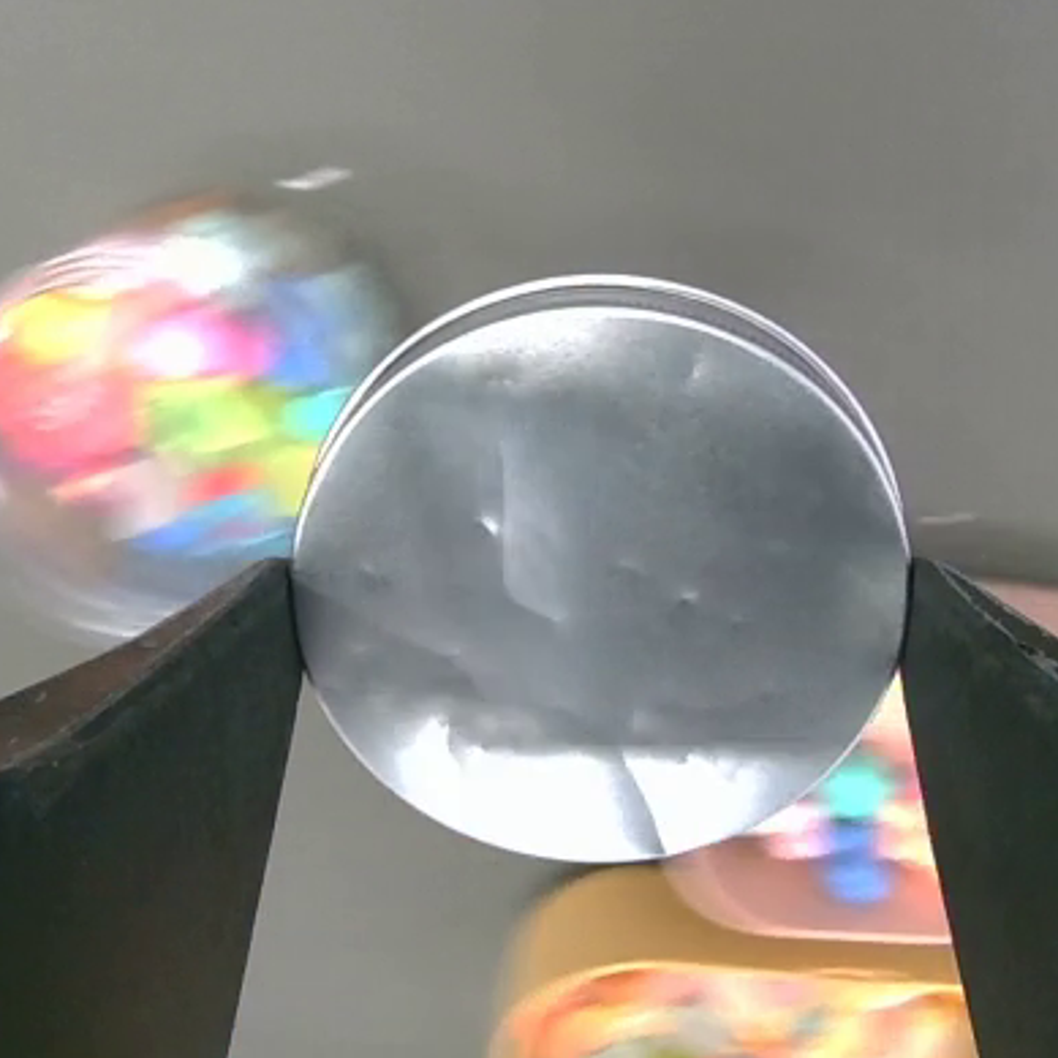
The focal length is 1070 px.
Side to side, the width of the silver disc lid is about 0.081 meters.
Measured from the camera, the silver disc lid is 0.139 meters away.
